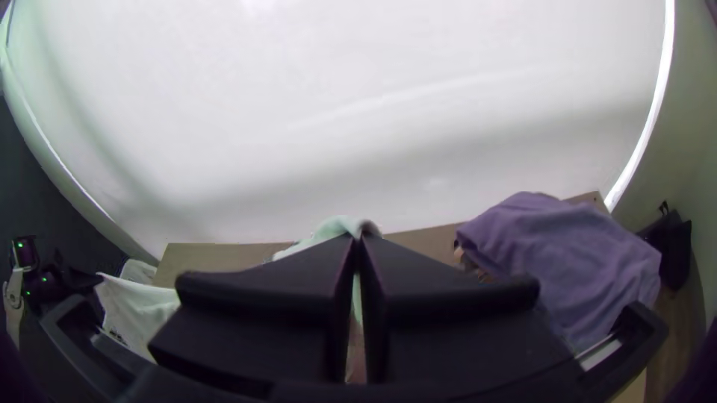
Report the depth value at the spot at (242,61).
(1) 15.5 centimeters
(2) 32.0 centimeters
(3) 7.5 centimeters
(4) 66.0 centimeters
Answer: (2)
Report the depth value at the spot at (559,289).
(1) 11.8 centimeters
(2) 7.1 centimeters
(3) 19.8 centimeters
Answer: (3)
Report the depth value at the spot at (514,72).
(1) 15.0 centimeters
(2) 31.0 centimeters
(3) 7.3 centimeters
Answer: (2)
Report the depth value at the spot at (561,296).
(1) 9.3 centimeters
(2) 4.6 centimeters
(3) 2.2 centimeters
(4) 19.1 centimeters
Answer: (4)
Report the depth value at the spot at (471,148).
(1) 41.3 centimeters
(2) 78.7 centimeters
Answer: (1)
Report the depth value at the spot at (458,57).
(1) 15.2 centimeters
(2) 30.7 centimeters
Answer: (2)
